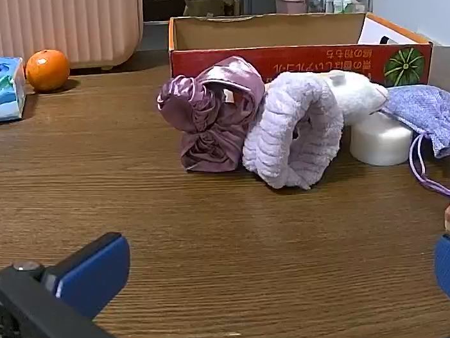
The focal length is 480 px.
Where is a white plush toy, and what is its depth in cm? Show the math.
Pixel: (359, 96)
Edge pixels: (348, 71), (369, 114)
Apparent size = √((369 - 348)² + (114 - 71)²) = 48 px
True size ≈ 4.1 cm
Depth = focal length · true size / apparent size = 480 · 4.1 / 48 = 41.0 cm
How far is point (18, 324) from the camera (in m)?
0.078
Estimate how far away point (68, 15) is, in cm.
63.2
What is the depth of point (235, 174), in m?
0.408
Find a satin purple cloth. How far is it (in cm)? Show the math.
Pixel: (213, 108)
Edge pixels: (202, 72), (236, 167)
Apparent size = √((236 - 202)² + (167 - 72)²) = 101 px
True size ≈ 8.6 cm
Depth = focal length · true size / apparent size = 480 · 8.6 / 101 = 40.9 cm
